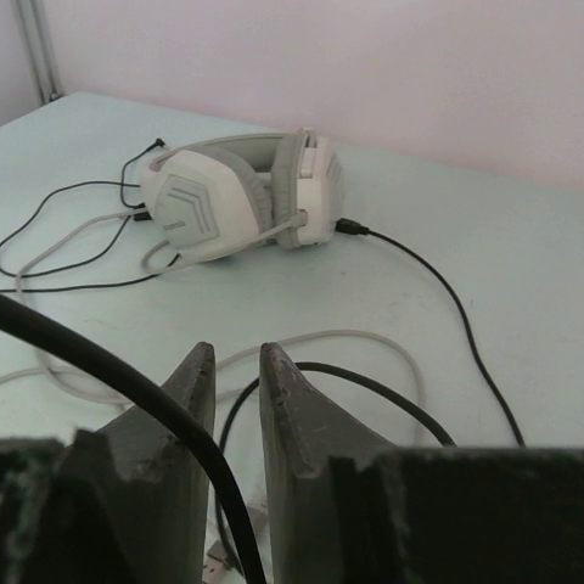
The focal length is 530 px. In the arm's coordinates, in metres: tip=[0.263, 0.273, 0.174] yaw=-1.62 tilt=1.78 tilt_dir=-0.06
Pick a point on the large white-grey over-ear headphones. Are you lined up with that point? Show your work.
Large white-grey over-ear headphones: pixel (217, 209)
Spot straight below the gripper: below the image
Gap right in the image ≈ -0.020 m
Gap up in the image ≈ 0.237 m
Image right, in the arm's axes = (cos(yaw), sin(yaw)) = (cos(-1.62), sin(-1.62)) = (-0.049, -0.999)
Image up, in the arm's axes = (-sin(yaw), cos(yaw)) = (0.999, -0.049)
Move = gap right × image right + gap up × image up = -0.020 × (-0.049, -0.999) + 0.237 × (0.999, -0.049) = (0.238, 0.008) m
New position = tip + move = (0.263, 0.273) + (0.238, 0.008) = (0.501, 0.281) m
Distance to move = √(0.238² + 0.008²) = 0.238 m
Lined up (within 0.02 m)? 0.238 ≥ 0.02, so no
